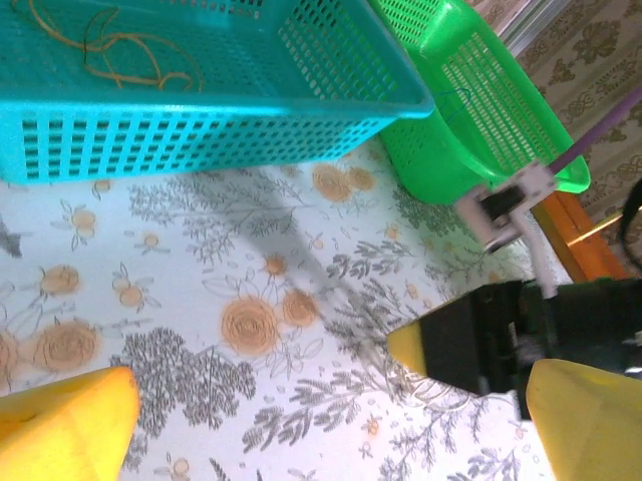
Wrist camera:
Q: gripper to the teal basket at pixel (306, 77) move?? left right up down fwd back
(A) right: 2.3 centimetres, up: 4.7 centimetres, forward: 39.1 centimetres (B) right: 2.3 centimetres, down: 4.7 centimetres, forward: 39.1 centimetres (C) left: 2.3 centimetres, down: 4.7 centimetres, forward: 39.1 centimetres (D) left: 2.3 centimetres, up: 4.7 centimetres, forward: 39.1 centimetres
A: D
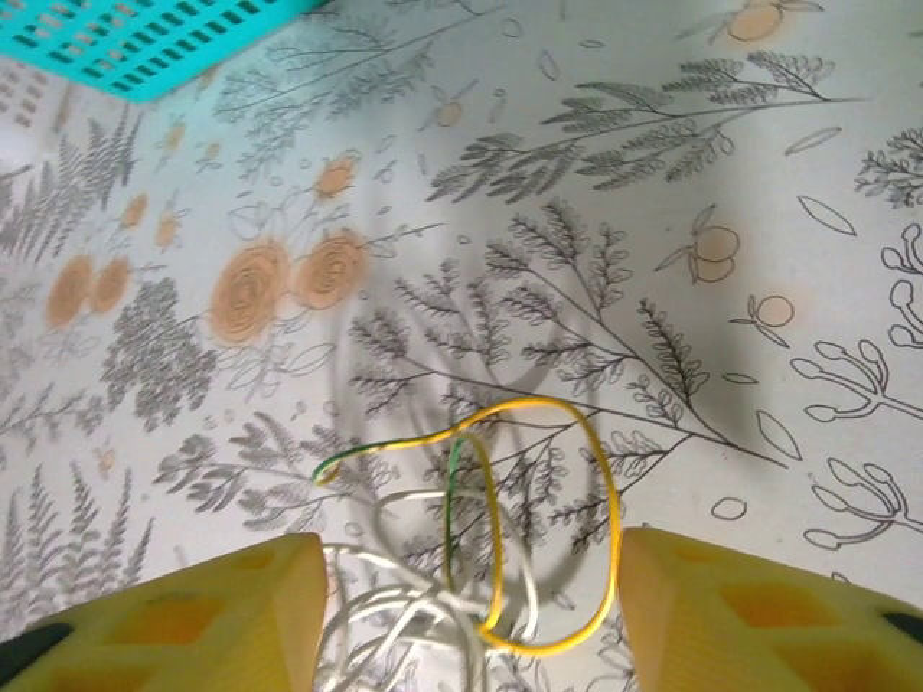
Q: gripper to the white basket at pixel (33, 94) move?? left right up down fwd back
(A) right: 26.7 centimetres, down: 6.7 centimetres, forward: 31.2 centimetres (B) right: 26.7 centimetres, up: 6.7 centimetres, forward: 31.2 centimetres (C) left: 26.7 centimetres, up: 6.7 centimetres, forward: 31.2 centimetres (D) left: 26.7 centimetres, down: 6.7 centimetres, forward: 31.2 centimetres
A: C
